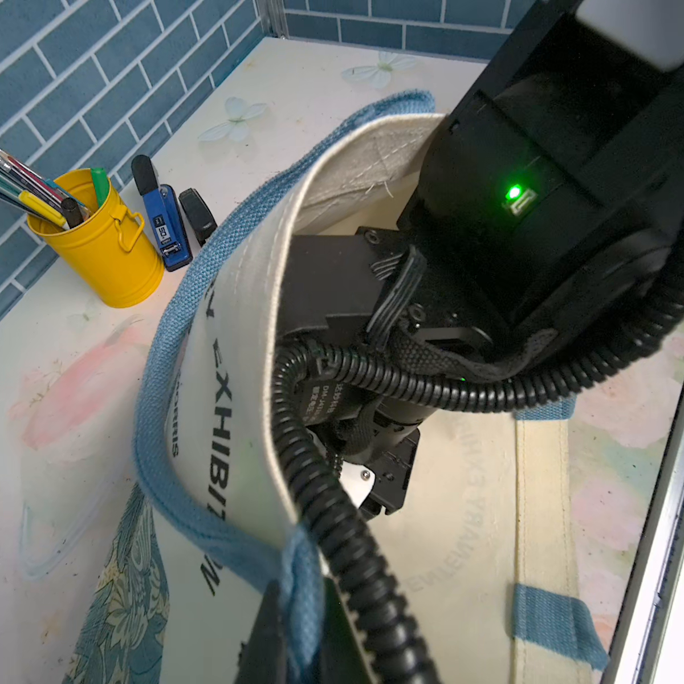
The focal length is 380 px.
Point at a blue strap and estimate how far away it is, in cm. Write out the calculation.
Pixel: (554, 623)
Edge pixels: (551, 649), (571, 597)
Span in pixels = sqrt((571 - 551)^2 + (649 - 597)^2) = 56 px
Real span ≈ 3.7 cm
Depth = focal length * real span / span in pixels = 380 * 3.7 / 56 = 25.1 cm
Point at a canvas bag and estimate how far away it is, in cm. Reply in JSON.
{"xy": [478, 549], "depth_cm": 29.0}
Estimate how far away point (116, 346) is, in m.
0.454
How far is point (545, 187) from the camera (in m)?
0.107
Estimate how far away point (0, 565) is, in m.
0.365
